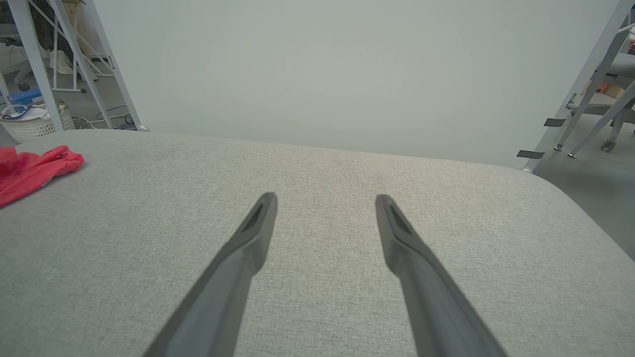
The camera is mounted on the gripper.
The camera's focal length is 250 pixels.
(1) between point (459, 311) and point (75, 66) which is further from camera
Solution: Point (75, 66) is farther.
(2) Find the depth of point (497, 206). Round it.
Solution: 13 inches from the camera.
(3) what is distance of point (418, 142) to the camera
Round it.
Solution: Estimated at 26 inches.
(4) Which is the more distant of point (141, 268) and point (444, 62)?
Solution: Point (444, 62) is the more distant one.
(5) How far away from the viewer does point (143, 297) sit? Round it.
Solution: The camera is 9 inches from point (143, 297).
(6) need distance point (418, 142) to point (75, 66)
Round it.
Solution: roughly 103 inches
(7) Please compute the straight-line distance between point (444, 62) and point (141, 268). Round it.
Solution: That's roughly 26 inches.
(8) What's the length of the vector from point (143, 297) to point (459, 311)? Round it.
Solution: Estimated: 10 inches.
